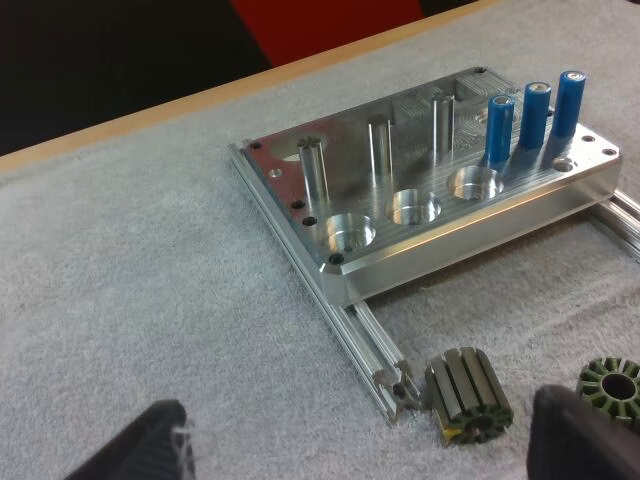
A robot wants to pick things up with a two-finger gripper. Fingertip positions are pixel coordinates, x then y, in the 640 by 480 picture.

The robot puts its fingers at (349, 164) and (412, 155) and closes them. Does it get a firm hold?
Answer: Yes

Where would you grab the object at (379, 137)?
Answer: [[354, 158], [405, 153]]

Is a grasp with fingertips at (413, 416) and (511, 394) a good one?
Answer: Yes

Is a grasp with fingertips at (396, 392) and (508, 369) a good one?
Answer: Yes

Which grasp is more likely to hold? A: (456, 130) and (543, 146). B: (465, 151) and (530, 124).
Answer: A

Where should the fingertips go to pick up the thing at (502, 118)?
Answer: [[460, 129], [539, 145]]

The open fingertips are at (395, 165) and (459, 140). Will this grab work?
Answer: No

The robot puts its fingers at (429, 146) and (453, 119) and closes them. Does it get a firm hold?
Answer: Yes

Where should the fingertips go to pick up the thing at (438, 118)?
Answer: [[412, 145], [471, 119]]

